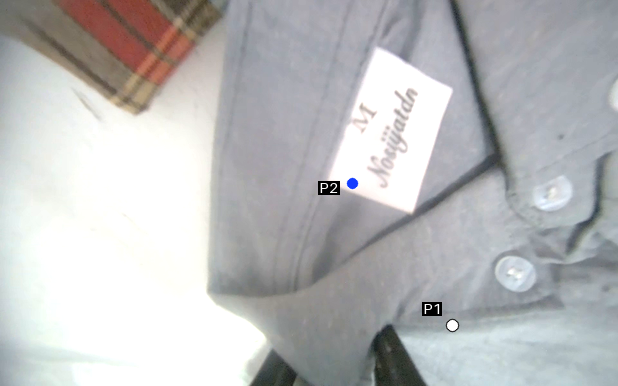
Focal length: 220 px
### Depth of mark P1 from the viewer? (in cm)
9.3 cm

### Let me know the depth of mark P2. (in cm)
8.3 cm

